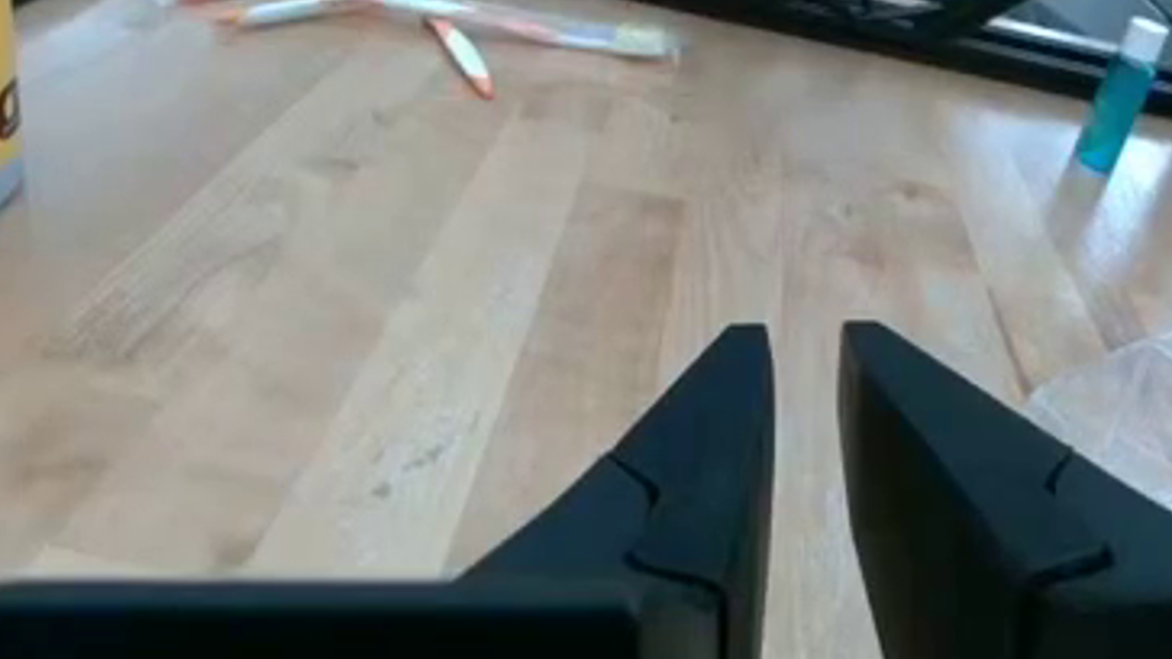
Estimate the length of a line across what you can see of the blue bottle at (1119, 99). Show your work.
Physical size ≈ 9.2 cm
Opposite edges: (1088, 167), (1154, 24)
Apparent size = √((1154 - 1088)² + (167 - 24)²) = 157 px
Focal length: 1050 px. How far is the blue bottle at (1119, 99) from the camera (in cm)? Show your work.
Depth = focal length × physical size / apparent size = 1050 × 9.2 / 157 = 61.5 cm
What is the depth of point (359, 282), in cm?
37.9
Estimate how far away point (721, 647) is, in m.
0.057
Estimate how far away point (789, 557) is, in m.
0.303
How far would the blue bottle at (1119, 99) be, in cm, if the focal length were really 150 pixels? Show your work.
Depth = focal length × physical size / apparent size = 150 × 9.2 / 157 = 8.8 cm
